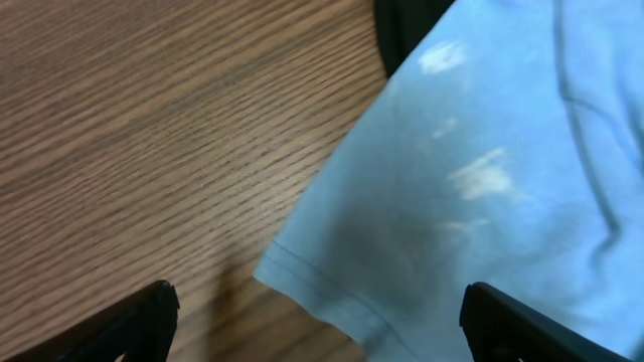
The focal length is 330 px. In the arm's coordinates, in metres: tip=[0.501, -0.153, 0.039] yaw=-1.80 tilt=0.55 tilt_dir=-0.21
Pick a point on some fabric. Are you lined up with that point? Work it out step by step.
Fabric: pixel (477, 187)
Where the gripper would land: (320, 275)
Error right in the picture ≈ 0.063 m
Error up in the picture ≈ 0.036 m
Picture right, in the arm's axes = (cos(yaw), sin(yaw)) = (cos(-1.80), sin(-1.80)) = (-0.227, -0.974)
Picture up, in the arm's axes = (-sin(yaw), cos(yaw)) = (0.974, -0.227)
Move = error right × picture right + error up × picture up = 0.063 × (-0.227, -0.974) + 0.036 × (0.974, -0.227) = (0.021, -0.070) m
Target = tip + move = (0.501, -0.153) + (0.021, -0.070) = (0.522, -0.223) m
Length of the move = √(0.021² + (-0.070)²) = 0.073 m
Lined up (within 0.02 m)? 0.073 ≥ 0.02, so no
